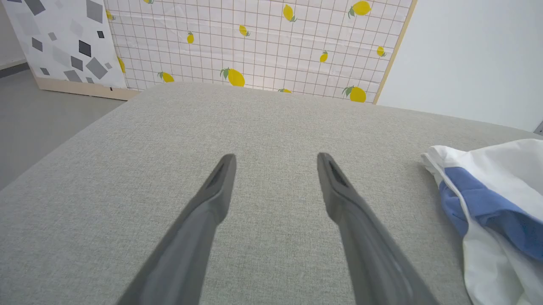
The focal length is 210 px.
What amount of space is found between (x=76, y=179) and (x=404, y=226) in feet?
1.239

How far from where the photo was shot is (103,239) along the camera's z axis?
18.6cm

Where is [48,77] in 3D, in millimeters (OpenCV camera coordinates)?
(-1223, -373, 1073)

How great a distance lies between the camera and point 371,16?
31.58 inches

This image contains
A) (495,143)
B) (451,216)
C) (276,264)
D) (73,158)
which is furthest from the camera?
(495,143)

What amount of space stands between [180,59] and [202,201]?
1057 mm

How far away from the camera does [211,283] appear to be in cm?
17.0

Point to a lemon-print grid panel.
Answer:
(254, 42)

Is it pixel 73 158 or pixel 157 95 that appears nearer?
pixel 73 158

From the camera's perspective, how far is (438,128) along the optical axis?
409mm

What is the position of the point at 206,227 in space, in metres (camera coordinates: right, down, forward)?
(-0.023, 0.029, 0.073)

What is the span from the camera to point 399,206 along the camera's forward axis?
236mm

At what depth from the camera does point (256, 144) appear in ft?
0.987

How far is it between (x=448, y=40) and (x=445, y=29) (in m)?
0.056

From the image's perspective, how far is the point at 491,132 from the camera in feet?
1.425

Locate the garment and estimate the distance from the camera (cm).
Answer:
(492, 203), 18.5 cm

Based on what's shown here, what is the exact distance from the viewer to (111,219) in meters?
0.200

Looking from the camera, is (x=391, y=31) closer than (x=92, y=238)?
No

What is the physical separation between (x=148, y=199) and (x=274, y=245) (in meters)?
0.143
